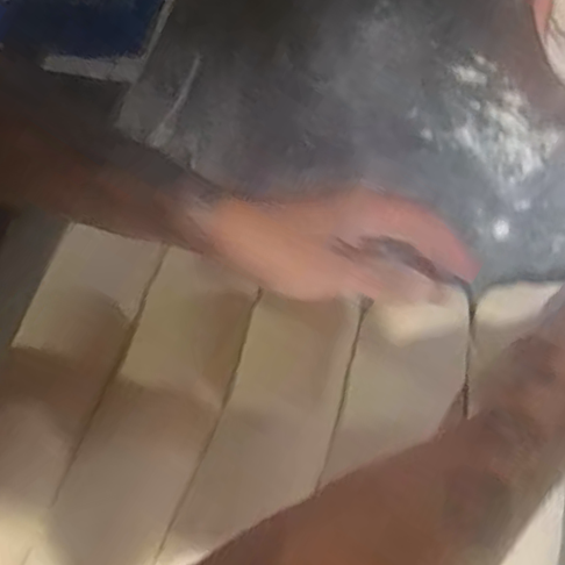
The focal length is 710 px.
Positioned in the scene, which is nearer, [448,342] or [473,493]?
[473,493]

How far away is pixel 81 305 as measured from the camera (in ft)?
1.758

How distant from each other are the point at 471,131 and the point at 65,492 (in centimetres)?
41.6

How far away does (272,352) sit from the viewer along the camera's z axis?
1.689 feet

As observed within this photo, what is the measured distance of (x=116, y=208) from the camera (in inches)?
17.57

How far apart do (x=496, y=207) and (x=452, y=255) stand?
15.5 cm

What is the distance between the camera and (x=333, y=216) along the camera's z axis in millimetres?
424

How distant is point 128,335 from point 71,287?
5.8 centimetres

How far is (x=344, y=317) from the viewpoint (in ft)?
1.668

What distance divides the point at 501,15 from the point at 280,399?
1.350 ft

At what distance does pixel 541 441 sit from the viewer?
1.182ft

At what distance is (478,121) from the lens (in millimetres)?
597

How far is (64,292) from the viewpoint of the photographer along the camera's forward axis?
0.540m

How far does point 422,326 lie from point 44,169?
0.272 meters

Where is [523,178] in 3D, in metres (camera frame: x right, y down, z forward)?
(0.199, -0.087, 0.569)

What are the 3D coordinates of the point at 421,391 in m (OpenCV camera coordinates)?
(0.098, 0.074, 0.498)

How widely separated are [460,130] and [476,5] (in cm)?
14.6

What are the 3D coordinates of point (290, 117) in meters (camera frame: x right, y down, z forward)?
(0.008, -0.146, 0.618)

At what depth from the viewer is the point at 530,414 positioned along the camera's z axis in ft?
1.214
